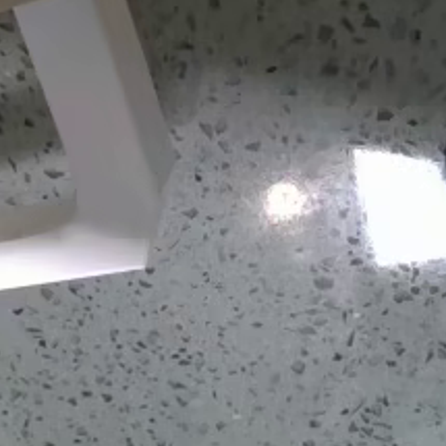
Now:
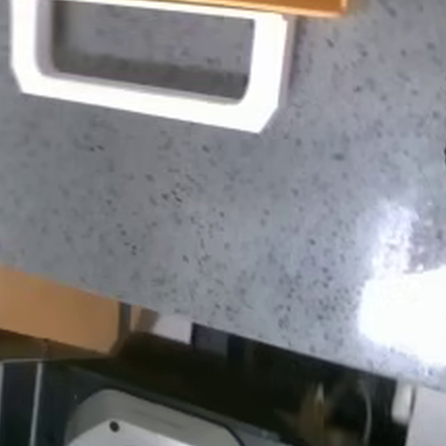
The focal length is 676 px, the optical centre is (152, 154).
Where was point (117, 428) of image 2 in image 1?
out of view
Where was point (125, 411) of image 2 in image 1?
out of view
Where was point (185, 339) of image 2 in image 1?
out of view
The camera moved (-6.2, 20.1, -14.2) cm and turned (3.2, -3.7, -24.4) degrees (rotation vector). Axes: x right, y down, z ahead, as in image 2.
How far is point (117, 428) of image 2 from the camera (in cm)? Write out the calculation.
In image 1: out of view, so can't triangulate
Depth by eye ~ 45.7 cm
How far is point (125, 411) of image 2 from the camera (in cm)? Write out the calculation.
In image 1: out of view, so can't triangulate
Depth by eye ~ 46.0 cm
